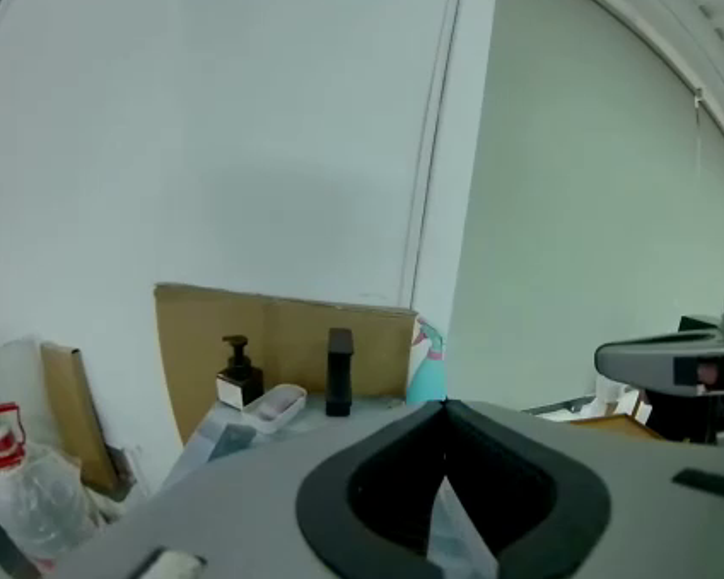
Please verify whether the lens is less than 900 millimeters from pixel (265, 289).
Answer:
yes
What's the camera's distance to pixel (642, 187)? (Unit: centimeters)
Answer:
66.9 centimeters
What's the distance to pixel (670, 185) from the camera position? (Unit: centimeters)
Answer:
66.1 centimeters
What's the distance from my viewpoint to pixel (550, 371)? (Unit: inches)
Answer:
33.4 inches
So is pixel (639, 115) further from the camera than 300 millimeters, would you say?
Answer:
yes
